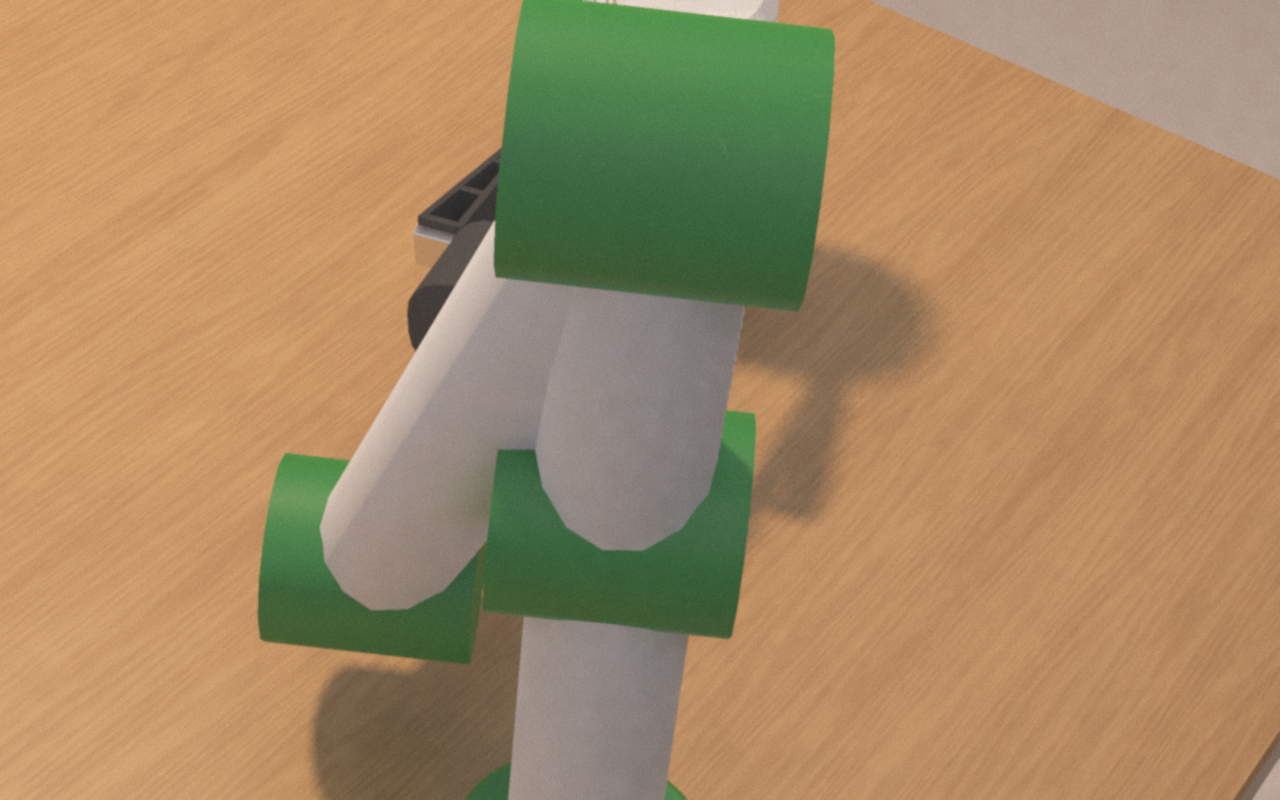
Taking depth into account, the point at (575, 187) and the point at (401, 419) are 7.4 in apart.
Seen from the camera, the point at (311, 632) lies at a depth of 33.2 in.
The point at (502, 746) appears at a camera distance of 35.4 in.
The depth of the point at (333, 452) exceeds that of the point at (401, 419) by 11.1 in.
The distance between the lens and the point at (318, 545) is 32.7 in.
